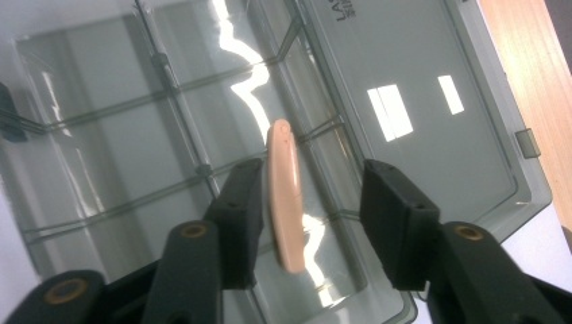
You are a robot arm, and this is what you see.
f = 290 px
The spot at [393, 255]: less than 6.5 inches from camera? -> Yes.
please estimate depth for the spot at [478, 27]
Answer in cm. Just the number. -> 19.9
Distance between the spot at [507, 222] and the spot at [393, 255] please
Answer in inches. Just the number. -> 6.0
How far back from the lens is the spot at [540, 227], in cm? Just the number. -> 20.8
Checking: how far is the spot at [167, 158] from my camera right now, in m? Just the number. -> 0.151
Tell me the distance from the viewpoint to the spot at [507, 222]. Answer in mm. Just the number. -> 183
